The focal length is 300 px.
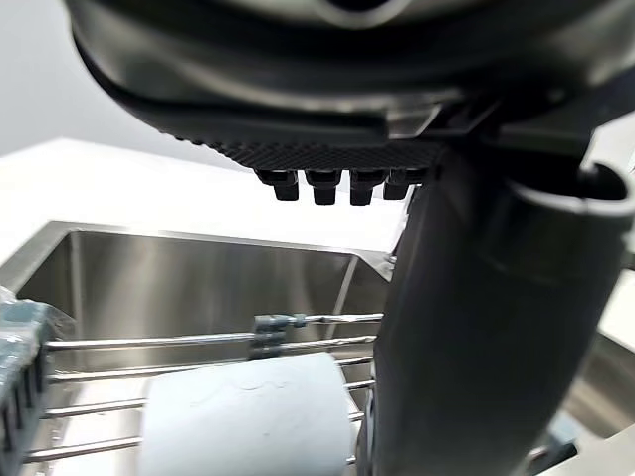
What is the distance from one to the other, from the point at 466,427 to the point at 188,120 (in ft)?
0.268

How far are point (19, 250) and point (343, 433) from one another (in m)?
0.345

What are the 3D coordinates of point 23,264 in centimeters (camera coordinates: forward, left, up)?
(27.5, 26.5, -2.4)

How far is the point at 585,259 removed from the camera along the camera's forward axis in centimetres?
4.1

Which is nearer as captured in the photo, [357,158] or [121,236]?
[357,158]

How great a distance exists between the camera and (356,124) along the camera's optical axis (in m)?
0.054

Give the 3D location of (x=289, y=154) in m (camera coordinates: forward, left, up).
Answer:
(0.072, 0.007, 0.020)

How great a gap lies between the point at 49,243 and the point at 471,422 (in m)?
0.403

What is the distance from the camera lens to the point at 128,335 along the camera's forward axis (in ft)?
1.246

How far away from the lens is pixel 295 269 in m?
0.464

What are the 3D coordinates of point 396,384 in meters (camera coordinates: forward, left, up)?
(0.071, -0.020, -0.036)

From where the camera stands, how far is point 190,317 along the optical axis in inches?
16.07

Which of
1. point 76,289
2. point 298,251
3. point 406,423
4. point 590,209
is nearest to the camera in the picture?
point 590,209

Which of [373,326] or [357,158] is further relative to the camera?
[373,326]

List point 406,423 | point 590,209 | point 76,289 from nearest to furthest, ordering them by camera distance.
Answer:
point 590,209, point 406,423, point 76,289

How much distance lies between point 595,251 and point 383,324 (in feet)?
0.168

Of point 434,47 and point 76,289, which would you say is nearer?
point 434,47

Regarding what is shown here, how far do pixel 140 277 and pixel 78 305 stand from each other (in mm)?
69

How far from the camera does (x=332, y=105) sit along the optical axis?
0.050m

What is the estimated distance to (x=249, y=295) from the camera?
0.439 meters

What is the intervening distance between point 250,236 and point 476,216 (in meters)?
0.465

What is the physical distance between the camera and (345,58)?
4.3cm

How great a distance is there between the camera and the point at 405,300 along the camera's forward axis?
67 millimetres
